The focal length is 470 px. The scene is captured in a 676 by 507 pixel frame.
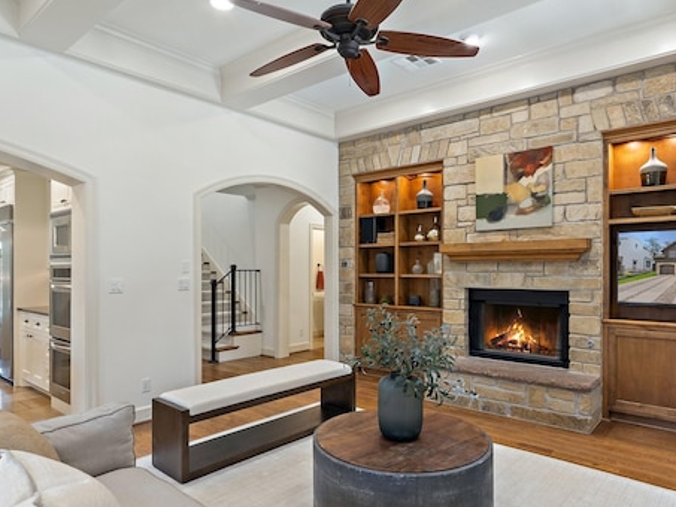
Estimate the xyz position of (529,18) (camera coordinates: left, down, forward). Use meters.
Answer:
(-1.50, -1.84, 3.77)

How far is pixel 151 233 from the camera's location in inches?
172

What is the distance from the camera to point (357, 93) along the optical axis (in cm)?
541

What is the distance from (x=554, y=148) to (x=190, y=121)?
354 cm

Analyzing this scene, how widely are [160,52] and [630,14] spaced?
3.92m

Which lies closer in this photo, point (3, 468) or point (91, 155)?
point (3, 468)

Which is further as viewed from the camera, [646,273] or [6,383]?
[6,383]

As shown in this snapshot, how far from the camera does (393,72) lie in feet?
15.8

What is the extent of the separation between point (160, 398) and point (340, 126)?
410cm

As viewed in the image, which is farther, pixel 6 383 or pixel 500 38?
pixel 6 383

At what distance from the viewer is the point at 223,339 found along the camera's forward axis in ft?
24.7

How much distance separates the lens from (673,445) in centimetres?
366

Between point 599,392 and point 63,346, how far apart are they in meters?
5.13

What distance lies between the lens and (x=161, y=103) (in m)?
4.48

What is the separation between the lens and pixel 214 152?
192 inches

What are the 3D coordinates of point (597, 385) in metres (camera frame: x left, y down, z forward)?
(-2.33, 1.19, 4.12)

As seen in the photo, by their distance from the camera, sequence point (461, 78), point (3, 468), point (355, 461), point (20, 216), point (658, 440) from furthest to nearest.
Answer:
1. point (20, 216)
2. point (461, 78)
3. point (658, 440)
4. point (355, 461)
5. point (3, 468)

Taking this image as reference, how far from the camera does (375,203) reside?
6.23m

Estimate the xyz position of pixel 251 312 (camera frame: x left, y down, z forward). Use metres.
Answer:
(1.53, 1.05, 8.28)

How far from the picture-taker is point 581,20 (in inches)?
149

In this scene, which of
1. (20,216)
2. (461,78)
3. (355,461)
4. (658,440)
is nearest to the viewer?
(355,461)

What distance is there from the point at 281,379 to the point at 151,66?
299 centimetres

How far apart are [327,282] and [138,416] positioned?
297 cm
